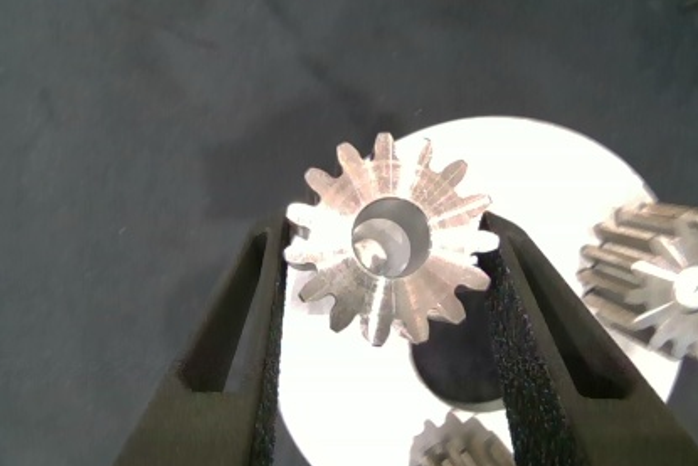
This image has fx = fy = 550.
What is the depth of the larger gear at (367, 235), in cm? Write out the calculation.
Physical size ≈ 3.8 cm
Edges: (289, 219), (475, 258)
Apparent size = √((475 − 289)² + (258 − 219)²) = 190 px
Depth = focal length × physical size / apparent size = 550 × 3.8 / 190 = 11.0 cm
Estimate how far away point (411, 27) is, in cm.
16.6
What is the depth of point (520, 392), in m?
0.10
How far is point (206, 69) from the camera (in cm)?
16.3
